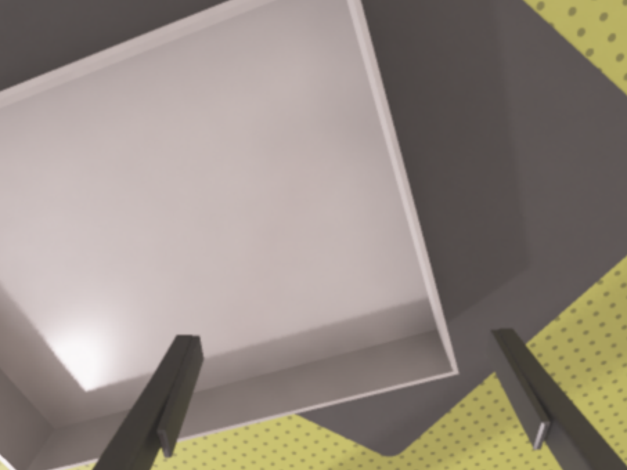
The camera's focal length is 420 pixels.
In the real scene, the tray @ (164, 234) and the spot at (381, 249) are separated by 12 cm, point to point.
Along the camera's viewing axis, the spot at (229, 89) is 19 cm out.
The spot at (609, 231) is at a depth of 22 cm.
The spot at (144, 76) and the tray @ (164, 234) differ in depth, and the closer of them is the spot at (144, 76).
